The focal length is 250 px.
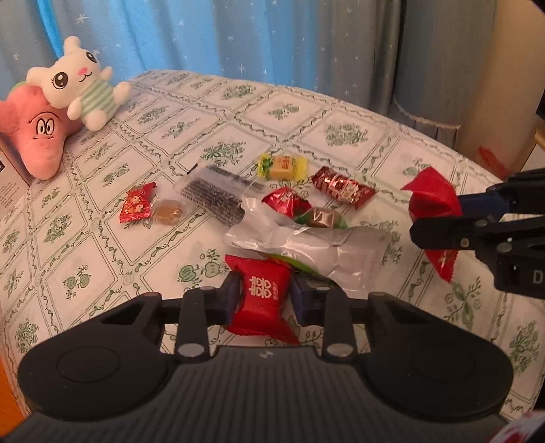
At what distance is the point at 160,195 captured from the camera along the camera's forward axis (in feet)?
0.781

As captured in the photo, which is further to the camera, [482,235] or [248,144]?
[248,144]

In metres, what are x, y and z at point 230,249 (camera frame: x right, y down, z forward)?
(-0.028, 0.027, 0.196)

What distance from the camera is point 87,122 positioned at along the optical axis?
1.057 feet

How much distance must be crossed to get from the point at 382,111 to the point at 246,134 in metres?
1.097

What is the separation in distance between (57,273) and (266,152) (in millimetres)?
262

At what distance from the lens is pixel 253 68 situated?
0.721m

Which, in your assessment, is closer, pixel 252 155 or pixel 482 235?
pixel 482 235

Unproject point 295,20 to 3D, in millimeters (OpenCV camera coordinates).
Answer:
(104, -698, 710)

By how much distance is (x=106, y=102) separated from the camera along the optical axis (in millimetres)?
340

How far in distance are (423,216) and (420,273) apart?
0.059m

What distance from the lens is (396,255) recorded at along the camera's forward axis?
6.88 inches

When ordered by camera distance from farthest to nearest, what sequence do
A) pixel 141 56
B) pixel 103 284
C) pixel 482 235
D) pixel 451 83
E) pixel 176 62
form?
pixel 451 83, pixel 176 62, pixel 141 56, pixel 103 284, pixel 482 235

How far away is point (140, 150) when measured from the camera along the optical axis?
0.290 meters

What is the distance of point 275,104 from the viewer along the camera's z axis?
0.316m

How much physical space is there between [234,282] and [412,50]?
114.6 cm

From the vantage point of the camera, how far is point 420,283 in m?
0.158

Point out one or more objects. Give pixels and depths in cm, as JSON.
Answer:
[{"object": "red square candy", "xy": [264, 300], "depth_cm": 13.3}]
